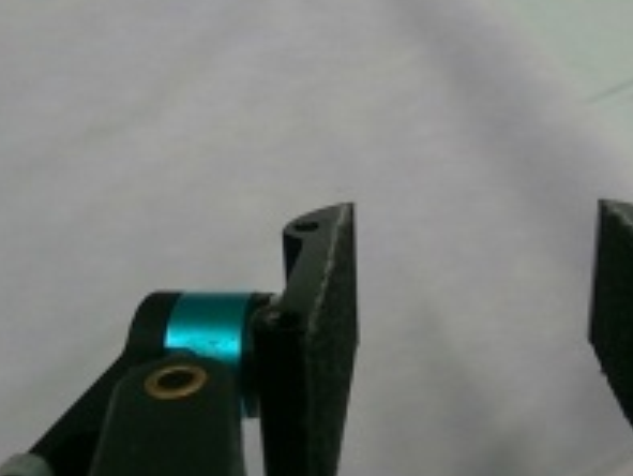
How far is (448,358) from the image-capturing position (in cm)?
16.2

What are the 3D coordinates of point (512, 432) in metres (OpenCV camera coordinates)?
(0.044, 0.043, 0.150)

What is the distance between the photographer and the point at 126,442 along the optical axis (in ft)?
0.208

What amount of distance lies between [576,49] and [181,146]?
0.125m

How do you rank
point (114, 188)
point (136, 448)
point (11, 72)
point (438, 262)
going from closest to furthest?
point (136, 448) → point (438, 262) → point (114, 188) → point (11, 72)

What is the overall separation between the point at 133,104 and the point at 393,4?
0.091 m

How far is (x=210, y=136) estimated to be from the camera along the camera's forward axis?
0.695 ft

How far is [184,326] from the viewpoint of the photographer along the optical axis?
8.4 centimetres

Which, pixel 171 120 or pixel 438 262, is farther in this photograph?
pixel 171 120

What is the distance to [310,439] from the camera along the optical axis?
0.078m

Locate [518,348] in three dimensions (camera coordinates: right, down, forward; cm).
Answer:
(4.8, 2.6, 16.1)

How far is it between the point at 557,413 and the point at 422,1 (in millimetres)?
145

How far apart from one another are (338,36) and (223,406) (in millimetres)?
181

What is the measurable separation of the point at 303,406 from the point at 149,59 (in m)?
0.184

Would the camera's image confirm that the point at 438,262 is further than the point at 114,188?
No

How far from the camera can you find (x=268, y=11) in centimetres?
24.0

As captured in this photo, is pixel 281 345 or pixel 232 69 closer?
pixel 281 345

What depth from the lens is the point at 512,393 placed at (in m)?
0.155

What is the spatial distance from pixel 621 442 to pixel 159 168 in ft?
0.470

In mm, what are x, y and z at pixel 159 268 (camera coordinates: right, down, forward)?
(-40, 8, 189)

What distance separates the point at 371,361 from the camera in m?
0.164

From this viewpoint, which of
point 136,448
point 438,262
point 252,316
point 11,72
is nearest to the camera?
point 136,448

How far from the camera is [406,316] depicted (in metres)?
0.169
